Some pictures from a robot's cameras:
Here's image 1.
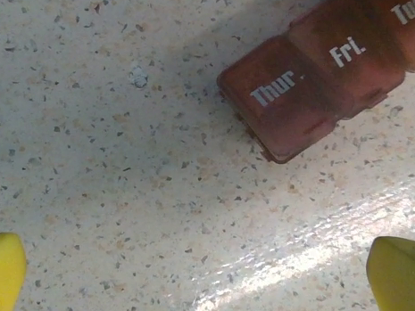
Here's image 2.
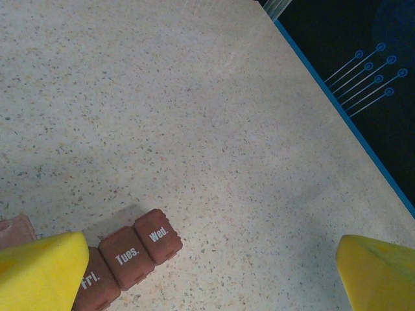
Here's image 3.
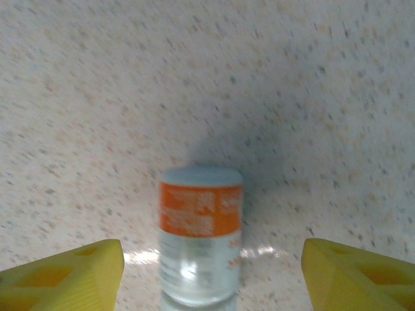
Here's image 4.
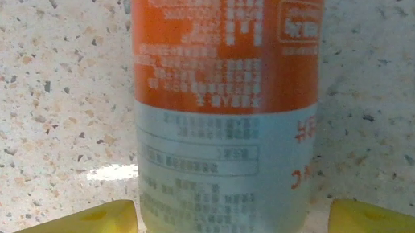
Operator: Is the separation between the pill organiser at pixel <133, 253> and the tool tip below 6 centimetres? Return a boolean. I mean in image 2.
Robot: False
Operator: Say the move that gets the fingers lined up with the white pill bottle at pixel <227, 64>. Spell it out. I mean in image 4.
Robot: Left by zero centimetres and up by five centimetres.
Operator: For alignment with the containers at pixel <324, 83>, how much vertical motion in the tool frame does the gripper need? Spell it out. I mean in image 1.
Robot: Up by three centimetres.
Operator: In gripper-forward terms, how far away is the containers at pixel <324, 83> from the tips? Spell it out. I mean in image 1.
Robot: Five centimetres.
